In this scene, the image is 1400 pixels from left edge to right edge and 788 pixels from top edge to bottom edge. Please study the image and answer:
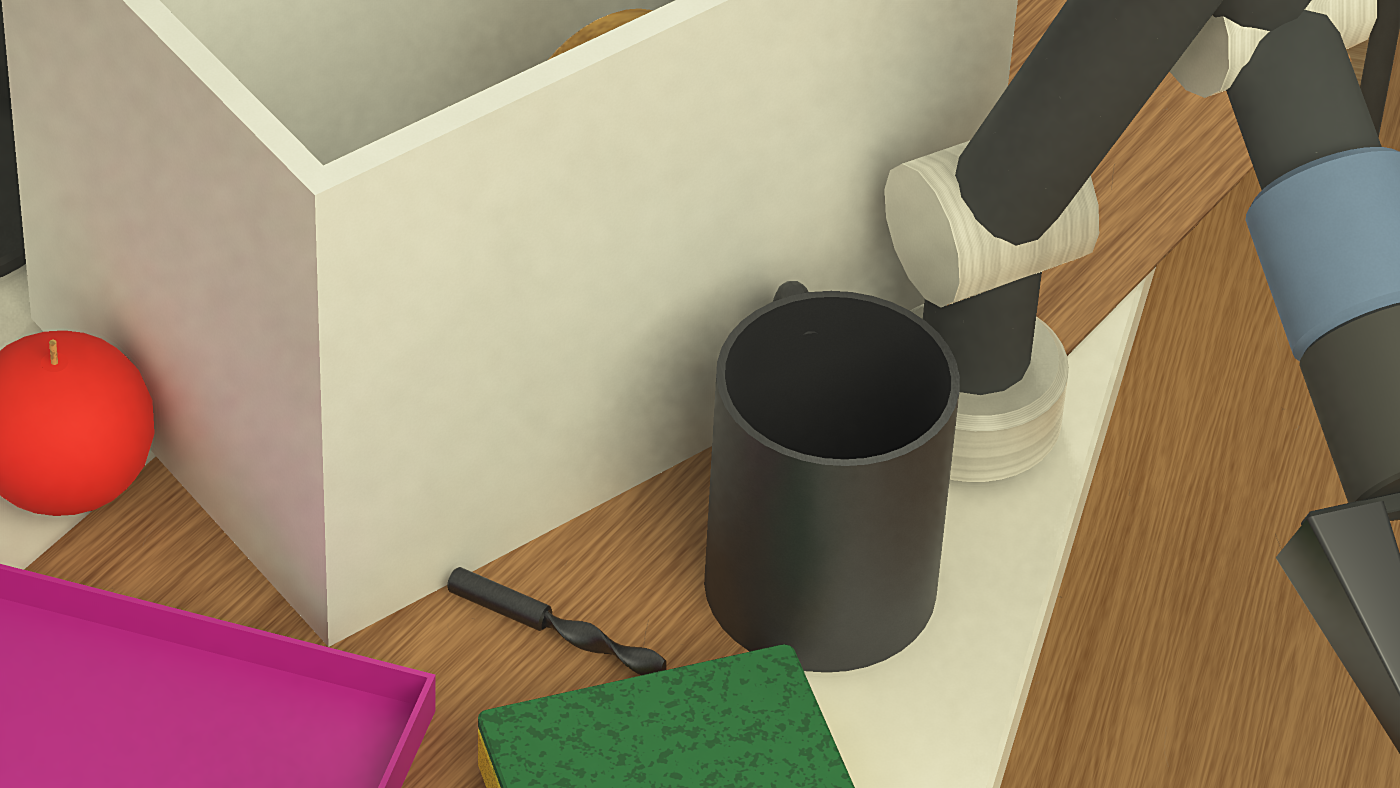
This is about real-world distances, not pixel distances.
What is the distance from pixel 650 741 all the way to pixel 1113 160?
0.373 m

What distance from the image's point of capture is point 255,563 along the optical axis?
5.464ft

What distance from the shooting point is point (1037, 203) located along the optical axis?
159.7 centimetres

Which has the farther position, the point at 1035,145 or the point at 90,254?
the point at 90,254

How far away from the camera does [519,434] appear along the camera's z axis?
5.364ft

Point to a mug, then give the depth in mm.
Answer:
(825, 520), 1585 mm

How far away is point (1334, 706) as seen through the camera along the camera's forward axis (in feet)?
8.358

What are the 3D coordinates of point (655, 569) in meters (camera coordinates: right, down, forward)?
(-0.016, 0.063, 1.673)

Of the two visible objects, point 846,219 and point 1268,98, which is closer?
point 1268,98

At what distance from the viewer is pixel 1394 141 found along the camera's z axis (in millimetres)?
2868

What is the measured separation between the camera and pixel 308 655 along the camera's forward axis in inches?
63.73

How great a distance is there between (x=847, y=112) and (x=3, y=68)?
36.6 centimetres

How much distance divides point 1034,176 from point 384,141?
9.02 inches

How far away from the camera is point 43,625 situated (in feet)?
5.378

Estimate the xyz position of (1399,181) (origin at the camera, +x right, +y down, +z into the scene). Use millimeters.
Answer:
(222, -68, 1477)

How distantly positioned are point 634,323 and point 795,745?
164 millimetres

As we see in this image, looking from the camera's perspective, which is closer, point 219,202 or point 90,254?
point 219,202

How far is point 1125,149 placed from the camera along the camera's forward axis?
1.837m
